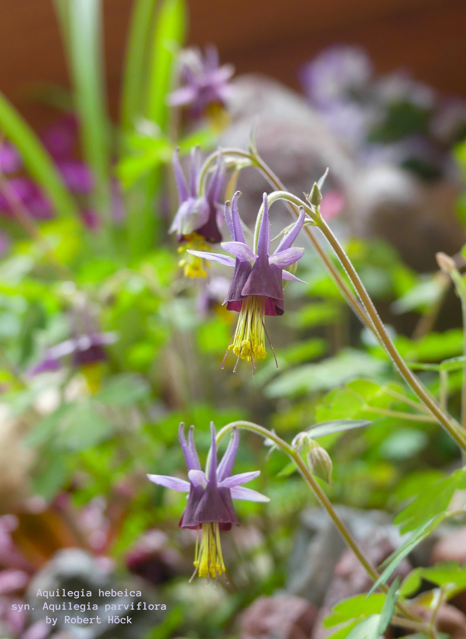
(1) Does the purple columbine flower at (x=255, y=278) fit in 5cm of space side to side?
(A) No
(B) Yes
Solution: (B) Yes
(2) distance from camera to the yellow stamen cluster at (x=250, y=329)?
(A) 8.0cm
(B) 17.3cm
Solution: (B) 17.3cm
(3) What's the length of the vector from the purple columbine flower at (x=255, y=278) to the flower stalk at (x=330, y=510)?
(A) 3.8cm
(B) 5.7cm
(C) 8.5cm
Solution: (B) 5.7cm
